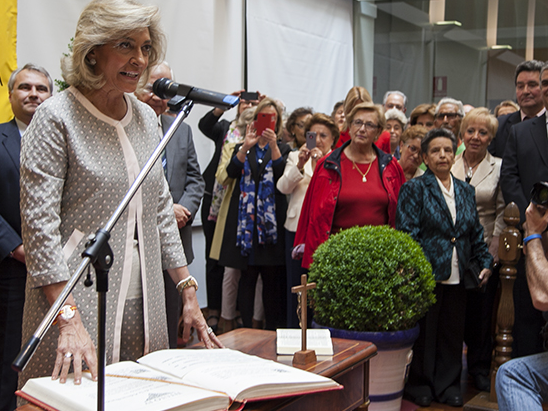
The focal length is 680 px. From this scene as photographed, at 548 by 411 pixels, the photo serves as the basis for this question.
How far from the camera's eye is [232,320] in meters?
5.05

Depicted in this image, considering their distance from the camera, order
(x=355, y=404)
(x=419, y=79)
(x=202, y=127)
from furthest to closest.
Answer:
(x=419, y=79), (x=202, y=127), (x=355, y=404)

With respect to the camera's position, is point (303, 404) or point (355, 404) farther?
point (355, 404)

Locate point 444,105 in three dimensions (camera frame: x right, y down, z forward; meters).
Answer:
(1.22, -0.72, 4.89)

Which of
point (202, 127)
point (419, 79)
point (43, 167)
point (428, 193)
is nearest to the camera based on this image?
point (43, 167)

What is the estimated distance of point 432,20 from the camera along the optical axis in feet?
24.0

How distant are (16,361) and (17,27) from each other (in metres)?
3.43

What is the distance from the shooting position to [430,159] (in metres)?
3.79

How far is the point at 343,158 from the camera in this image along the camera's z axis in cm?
398

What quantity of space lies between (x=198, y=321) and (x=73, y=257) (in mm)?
366

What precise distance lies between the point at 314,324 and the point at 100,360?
2413 millimetres

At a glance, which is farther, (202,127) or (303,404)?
(202,127)

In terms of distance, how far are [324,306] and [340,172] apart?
866mm

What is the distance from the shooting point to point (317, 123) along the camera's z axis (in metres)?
4.60

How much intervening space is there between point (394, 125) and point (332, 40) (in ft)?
7.57

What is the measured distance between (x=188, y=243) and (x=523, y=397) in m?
1.97

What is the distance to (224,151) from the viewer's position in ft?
15.5

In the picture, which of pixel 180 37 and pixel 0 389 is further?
pixel 180 37

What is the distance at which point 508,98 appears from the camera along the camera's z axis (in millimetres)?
6993

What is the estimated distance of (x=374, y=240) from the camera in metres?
3.35

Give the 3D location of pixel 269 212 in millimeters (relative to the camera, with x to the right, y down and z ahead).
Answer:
(-29, 46, 4449)

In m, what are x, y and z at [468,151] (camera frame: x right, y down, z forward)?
(1.17, -0.32, 4.11)

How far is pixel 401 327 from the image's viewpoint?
3.39 metres
